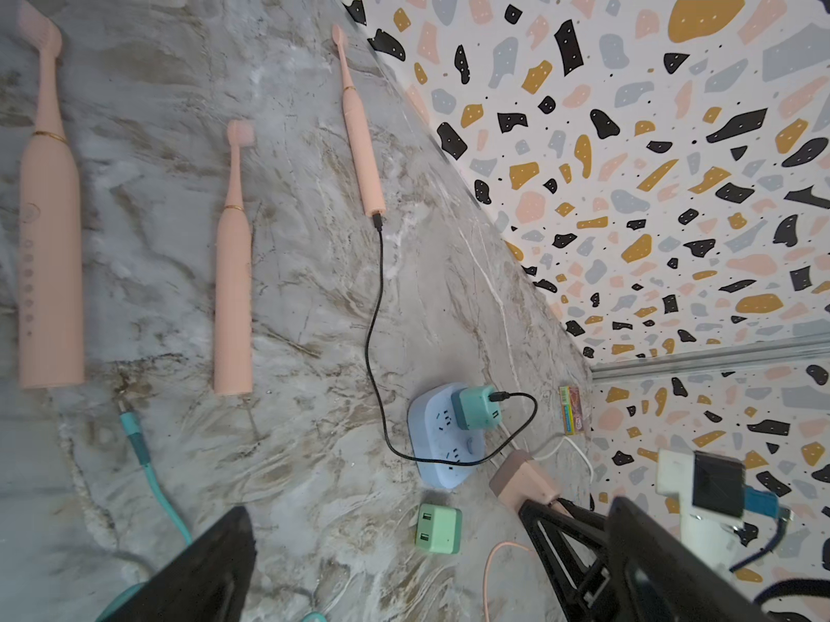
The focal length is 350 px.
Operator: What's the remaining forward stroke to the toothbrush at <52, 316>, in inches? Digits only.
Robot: 4.2
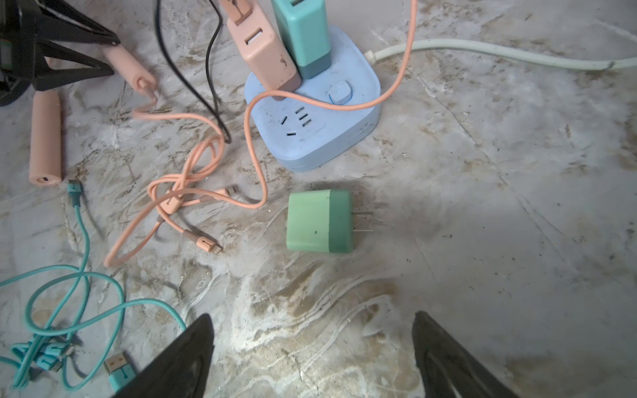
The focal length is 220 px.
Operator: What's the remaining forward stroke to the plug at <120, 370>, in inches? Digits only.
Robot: 1.6
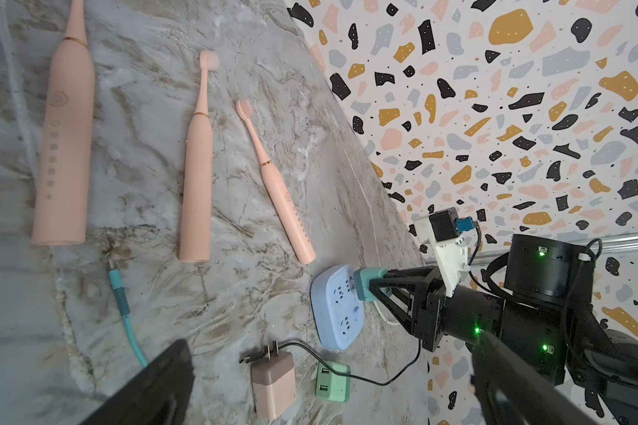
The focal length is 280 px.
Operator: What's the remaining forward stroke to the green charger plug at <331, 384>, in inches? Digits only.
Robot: 5.9
